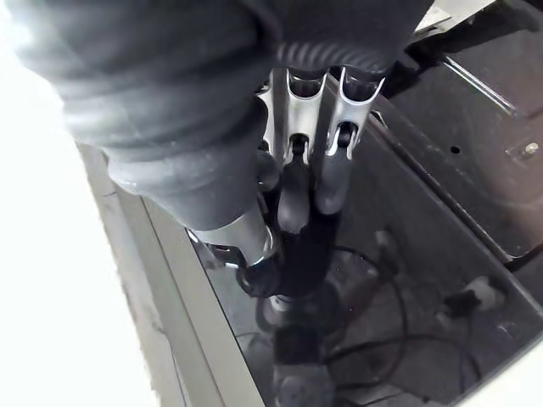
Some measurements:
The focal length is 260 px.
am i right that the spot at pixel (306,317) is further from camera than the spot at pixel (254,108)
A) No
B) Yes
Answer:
B) Yes
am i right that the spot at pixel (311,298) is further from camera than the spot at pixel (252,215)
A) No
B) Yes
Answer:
B) Yes
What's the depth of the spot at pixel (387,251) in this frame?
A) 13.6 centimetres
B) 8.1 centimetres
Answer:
A) 13.6 centimetres
